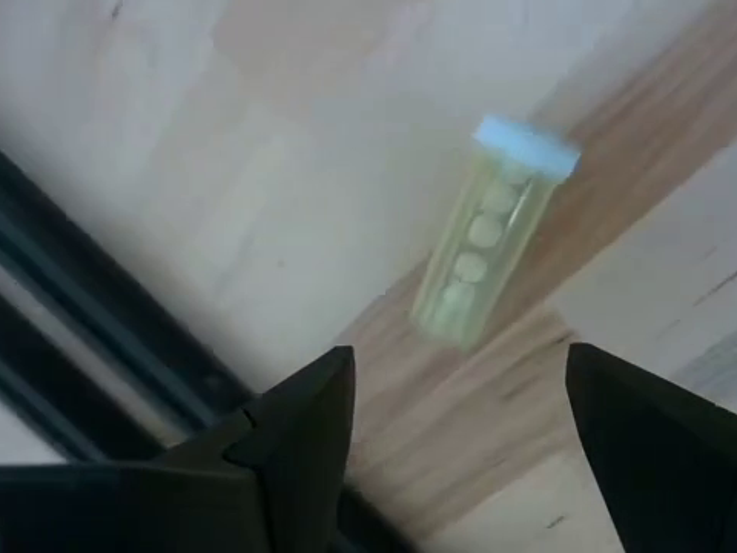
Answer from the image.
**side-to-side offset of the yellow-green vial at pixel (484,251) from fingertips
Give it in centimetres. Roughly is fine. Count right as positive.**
+1

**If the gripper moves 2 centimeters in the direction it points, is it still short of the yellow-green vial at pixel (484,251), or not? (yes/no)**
yes

